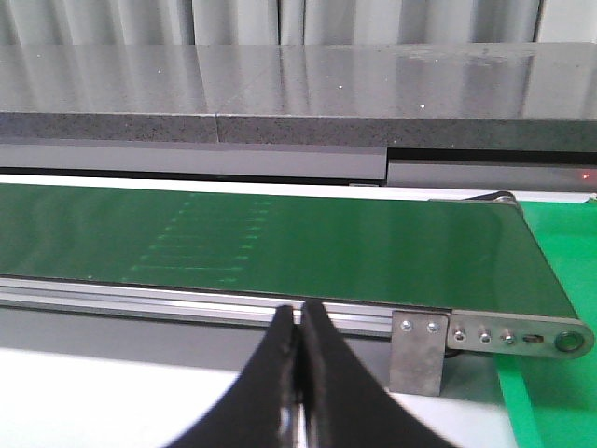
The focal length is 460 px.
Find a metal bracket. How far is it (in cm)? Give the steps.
Position in the image: (420, 333)
Edge pixels: (391, 351), (443, 355)
Apparent size = √((443 − 391)² + (355 − 351)²) = 52 px
True size ≈ 3.3 cm
Distance from the camera = focal length × true size / apparent size = 460 × 3.3 / 52 = 29.2 cm
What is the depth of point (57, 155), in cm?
66.2
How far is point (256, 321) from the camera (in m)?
0.32
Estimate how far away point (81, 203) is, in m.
0.43
